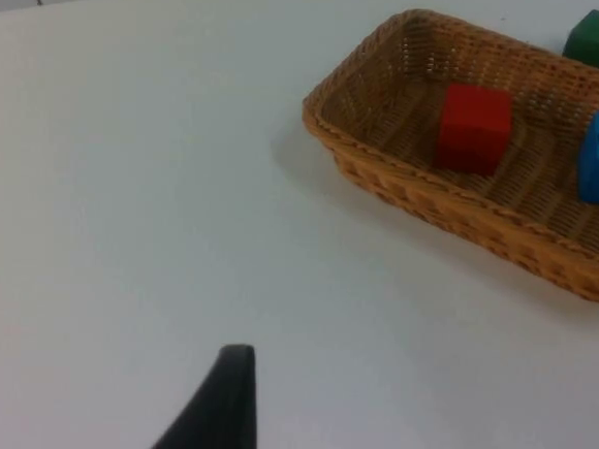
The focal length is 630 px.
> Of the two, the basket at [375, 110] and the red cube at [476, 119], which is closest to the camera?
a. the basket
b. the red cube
b
